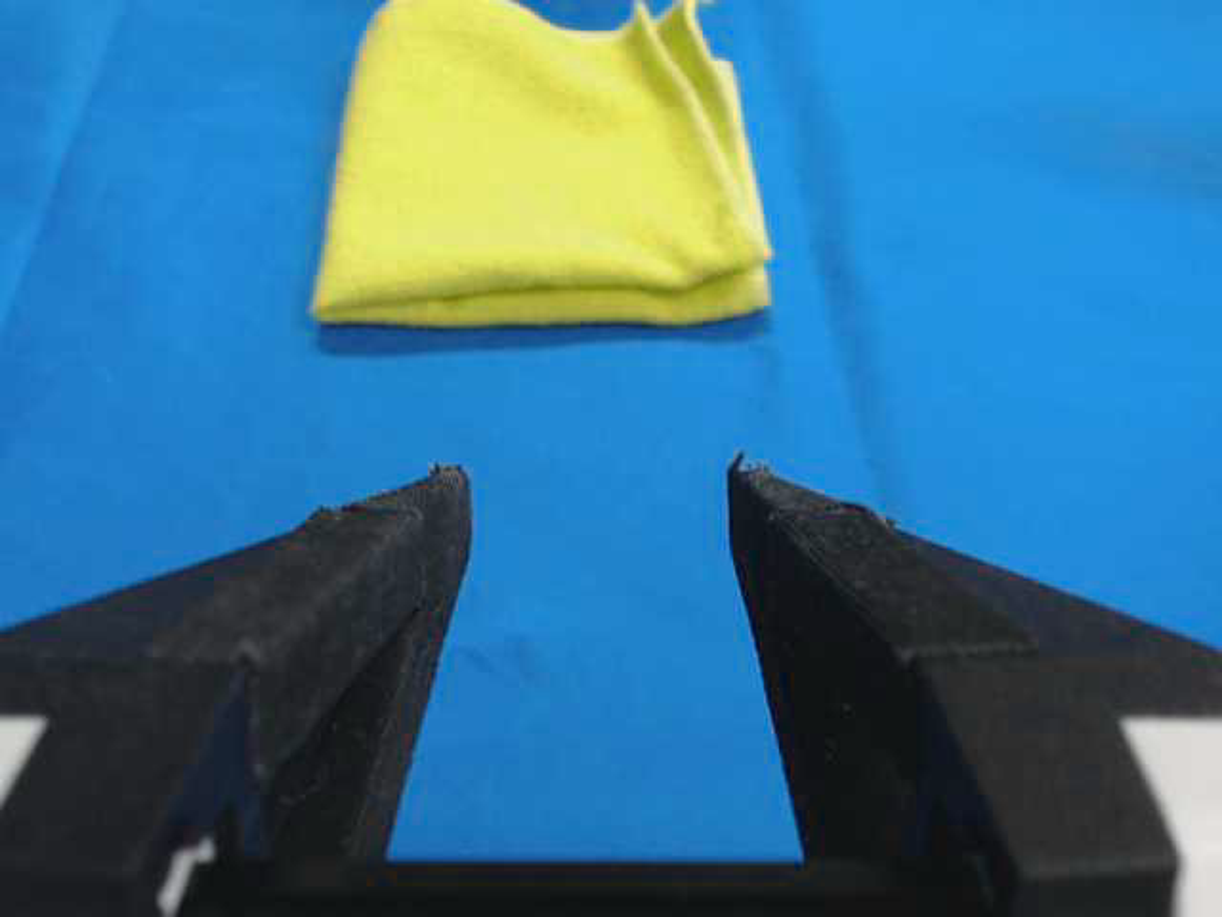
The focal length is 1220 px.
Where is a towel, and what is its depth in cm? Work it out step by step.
Position in the image: (541, 172)
Endpoints: (337, 163), (751, 163)
Apparent size = 751 − 337 = 414 px
True size ≈ 14.4 cm
Distance from the camera = focal length × true size / apparent size = 1220 × 14.4 / 414 = 42.4 cm
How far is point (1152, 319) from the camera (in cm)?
40.3
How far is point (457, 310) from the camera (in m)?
0.402
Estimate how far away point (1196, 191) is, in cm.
43.9
